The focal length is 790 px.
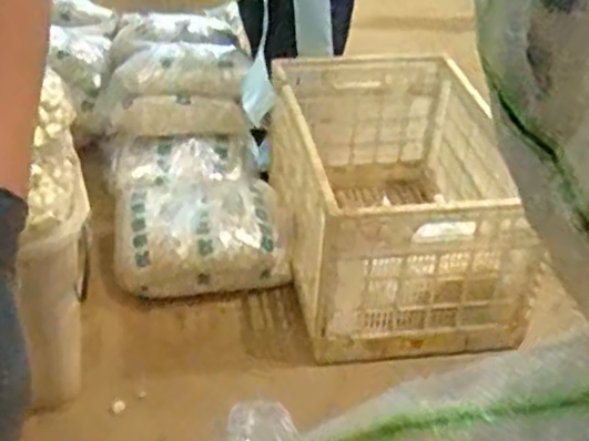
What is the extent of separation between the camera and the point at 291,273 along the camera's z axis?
146.6 cm

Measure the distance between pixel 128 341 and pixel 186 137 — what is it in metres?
0.45

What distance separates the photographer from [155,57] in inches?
62.58

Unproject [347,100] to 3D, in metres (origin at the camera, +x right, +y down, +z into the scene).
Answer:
(0.109, -0.248, 1.632)

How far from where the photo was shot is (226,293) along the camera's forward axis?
1.45 meters

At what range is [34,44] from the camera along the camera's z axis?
402 millimetres

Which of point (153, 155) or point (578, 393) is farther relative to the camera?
point (153, 155)

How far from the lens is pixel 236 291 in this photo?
1.45 m

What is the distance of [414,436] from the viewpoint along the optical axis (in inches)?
7.36

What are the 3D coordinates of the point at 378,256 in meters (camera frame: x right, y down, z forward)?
(0.131, 0.056, 1.236)

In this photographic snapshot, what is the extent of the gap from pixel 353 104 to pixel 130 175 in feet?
1.58

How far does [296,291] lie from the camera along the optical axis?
4.762 feet

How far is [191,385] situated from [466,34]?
172.2cm

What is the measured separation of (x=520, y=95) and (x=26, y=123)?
297mm

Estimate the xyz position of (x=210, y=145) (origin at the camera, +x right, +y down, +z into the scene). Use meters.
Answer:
(-0.173, -0.153, 1.609)

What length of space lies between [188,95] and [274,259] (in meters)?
0.36

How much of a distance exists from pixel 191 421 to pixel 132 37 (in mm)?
932

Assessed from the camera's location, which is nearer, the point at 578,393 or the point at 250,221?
the point at 578,393

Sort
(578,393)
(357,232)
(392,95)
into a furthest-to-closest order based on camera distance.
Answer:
1. (392,95)
2. (357,232)
3. (578,393)

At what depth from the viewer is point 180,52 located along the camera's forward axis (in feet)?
5.22

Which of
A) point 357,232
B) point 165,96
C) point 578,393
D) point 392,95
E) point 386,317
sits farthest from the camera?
point 392,95

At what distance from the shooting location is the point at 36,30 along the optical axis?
1.305ft

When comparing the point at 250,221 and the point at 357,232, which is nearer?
the point at 357,232
